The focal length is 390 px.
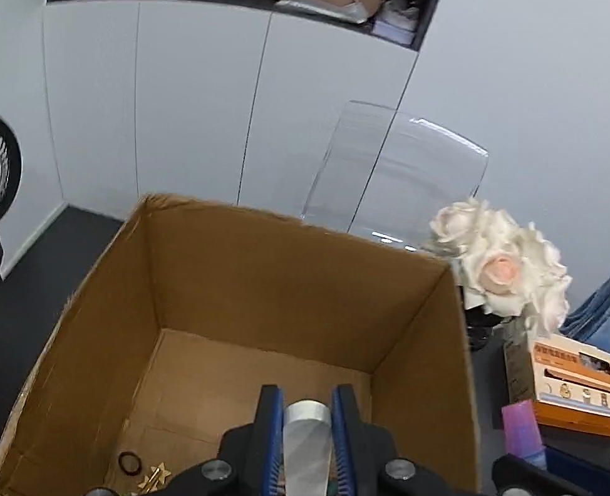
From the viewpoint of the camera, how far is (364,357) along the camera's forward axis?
1.480ft

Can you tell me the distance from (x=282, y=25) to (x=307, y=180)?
529mm

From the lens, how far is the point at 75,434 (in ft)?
0.829

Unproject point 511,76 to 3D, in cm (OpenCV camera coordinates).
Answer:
(59.1, -51.9, 92.8)

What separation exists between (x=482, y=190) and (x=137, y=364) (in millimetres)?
1172

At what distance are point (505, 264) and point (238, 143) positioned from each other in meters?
1.044

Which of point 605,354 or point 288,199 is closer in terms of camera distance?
point 605,354

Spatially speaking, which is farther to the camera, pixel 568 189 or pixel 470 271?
pixel 568 189

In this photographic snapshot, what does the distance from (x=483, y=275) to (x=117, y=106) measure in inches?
50.93

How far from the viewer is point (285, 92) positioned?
1.105m

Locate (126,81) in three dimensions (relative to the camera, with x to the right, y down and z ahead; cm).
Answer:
(-59.3, -58.1, 112.1)

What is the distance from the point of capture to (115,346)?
0.327m

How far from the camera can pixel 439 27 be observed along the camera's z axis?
0.891 metres

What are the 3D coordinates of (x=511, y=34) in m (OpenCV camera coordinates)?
(0.566, -0.618, 0.850)

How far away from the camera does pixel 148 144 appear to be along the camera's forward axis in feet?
4.211

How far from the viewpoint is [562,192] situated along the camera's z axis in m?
1.122

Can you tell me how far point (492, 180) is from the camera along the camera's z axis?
3.818 feet

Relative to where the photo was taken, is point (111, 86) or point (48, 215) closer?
point (111, 86)

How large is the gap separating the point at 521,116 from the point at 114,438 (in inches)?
49.12

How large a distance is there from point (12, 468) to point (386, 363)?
392 mm

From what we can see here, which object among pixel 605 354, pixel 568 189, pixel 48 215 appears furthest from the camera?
pixel 48 215

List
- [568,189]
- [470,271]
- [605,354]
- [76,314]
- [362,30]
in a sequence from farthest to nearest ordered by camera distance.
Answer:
[568,189] → [362,30] → [605,354] → [470,271] → [76,314]

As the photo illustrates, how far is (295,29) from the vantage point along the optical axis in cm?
97.2
